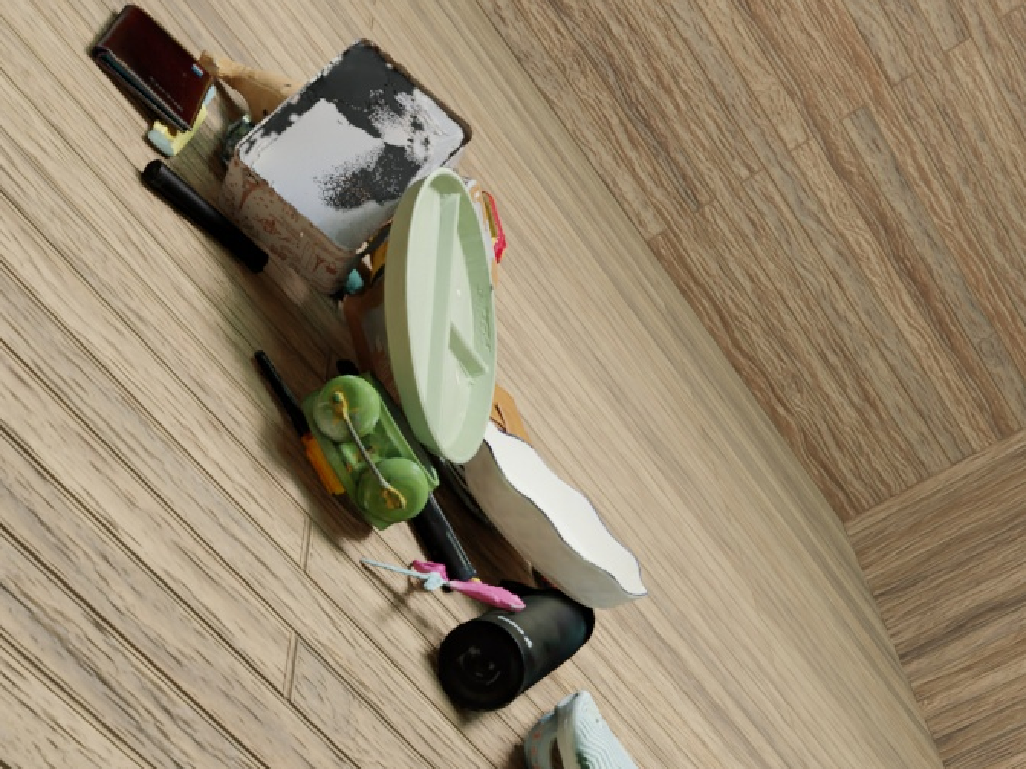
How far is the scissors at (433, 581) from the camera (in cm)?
105.3
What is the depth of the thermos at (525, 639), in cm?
113.1
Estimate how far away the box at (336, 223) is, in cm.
116.5
